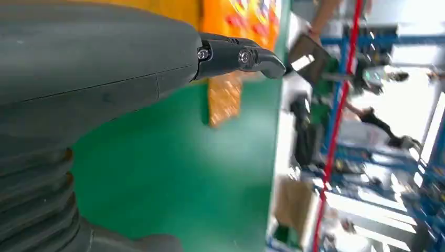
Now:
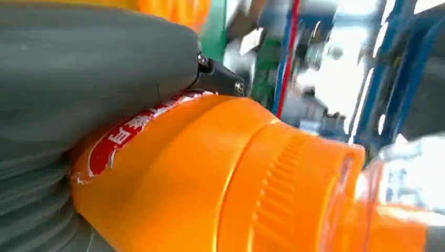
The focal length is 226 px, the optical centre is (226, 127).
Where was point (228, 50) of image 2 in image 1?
[286, 79]
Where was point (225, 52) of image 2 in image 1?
[283, 81]
